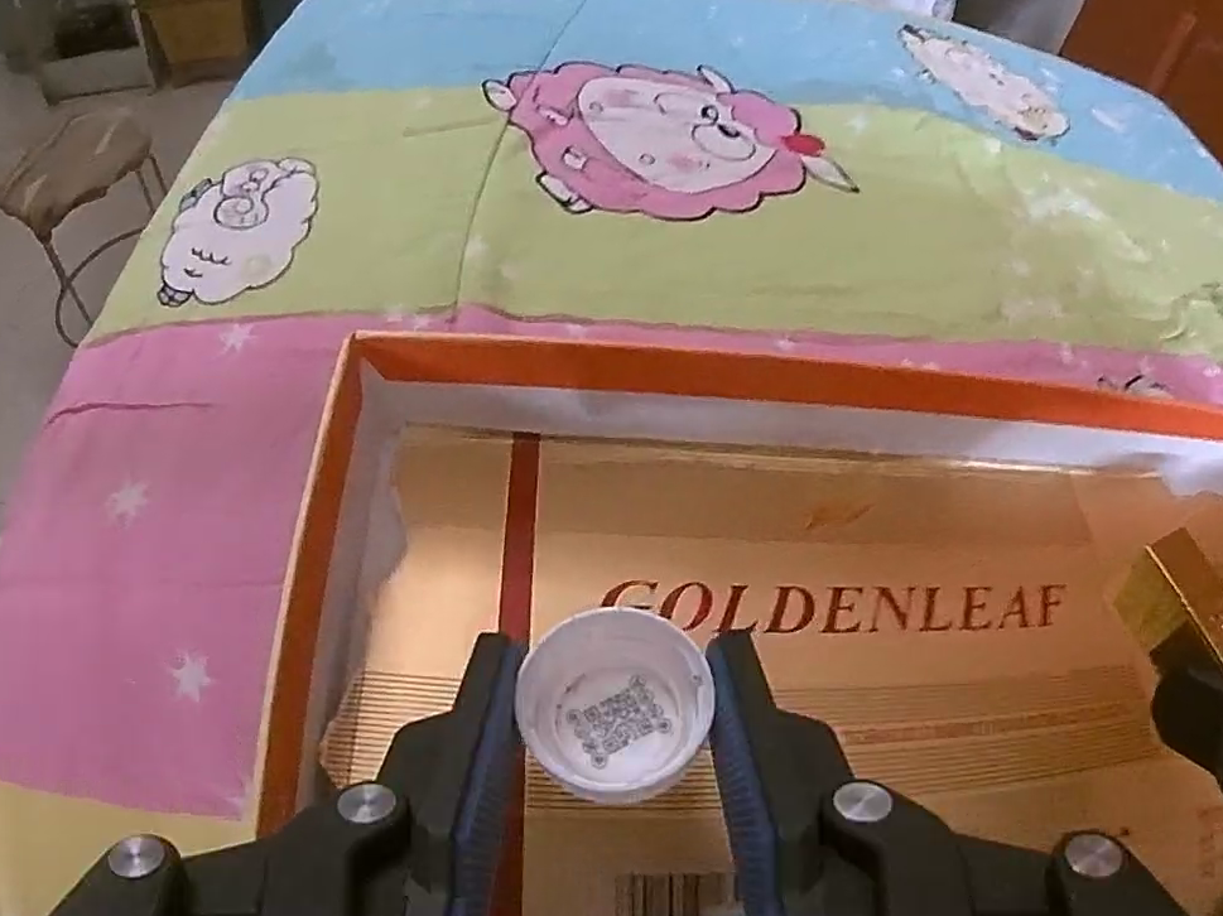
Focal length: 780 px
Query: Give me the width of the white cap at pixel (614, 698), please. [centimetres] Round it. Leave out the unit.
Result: 3
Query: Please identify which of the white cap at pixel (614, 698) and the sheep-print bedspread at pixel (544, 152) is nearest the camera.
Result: white cap
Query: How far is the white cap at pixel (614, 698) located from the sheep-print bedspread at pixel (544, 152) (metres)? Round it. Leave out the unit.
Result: 0.20
